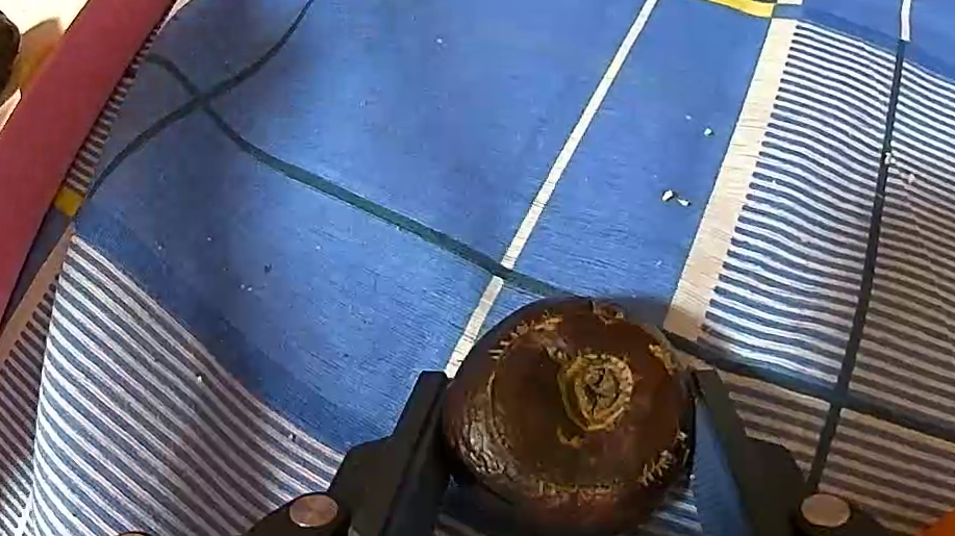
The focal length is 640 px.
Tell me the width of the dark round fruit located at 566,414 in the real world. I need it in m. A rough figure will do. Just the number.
0.04

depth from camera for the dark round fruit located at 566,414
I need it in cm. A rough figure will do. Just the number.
10

